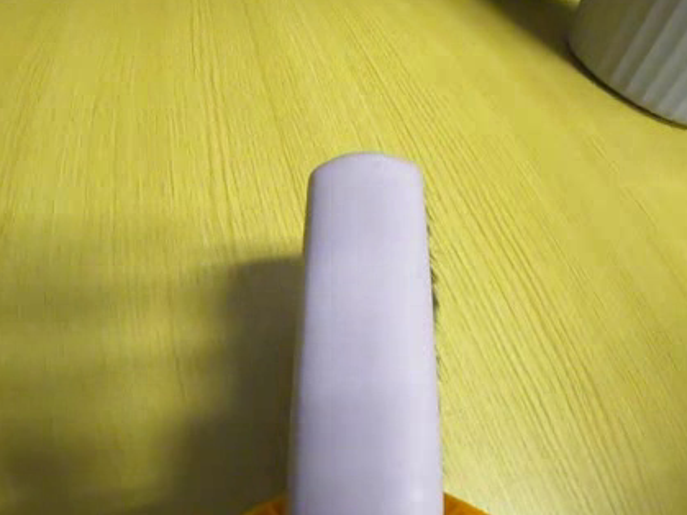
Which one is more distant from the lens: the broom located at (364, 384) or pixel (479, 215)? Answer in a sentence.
Depth comparison of the broom located at (364, 384) and pixel (479, 215): the farther is pixel (479, 215).
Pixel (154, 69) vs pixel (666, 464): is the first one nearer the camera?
No
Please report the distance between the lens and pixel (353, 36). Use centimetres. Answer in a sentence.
Seen from the camera, pixel (353, 36) lies at a depth of 36.1 cm.
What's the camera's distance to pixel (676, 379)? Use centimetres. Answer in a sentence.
Pixel (676, 379) sits 22.9 cm from the camera.
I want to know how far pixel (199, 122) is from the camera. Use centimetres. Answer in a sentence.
Pixel (199, 122) appears at a camera distance of 28.0 cm.
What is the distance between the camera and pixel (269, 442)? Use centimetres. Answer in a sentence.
Pixel (269, 442) appears at a camera distance of 18.5 cm.
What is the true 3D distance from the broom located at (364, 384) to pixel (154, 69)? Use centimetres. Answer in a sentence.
The 3D distance between the broom located at (364, 384) and pixel (154, 69) comes to 28.2 cm.
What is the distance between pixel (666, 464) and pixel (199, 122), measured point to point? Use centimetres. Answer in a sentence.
Pixel (666, 464) and pixel (199, 122) are 32.0 cm apart.
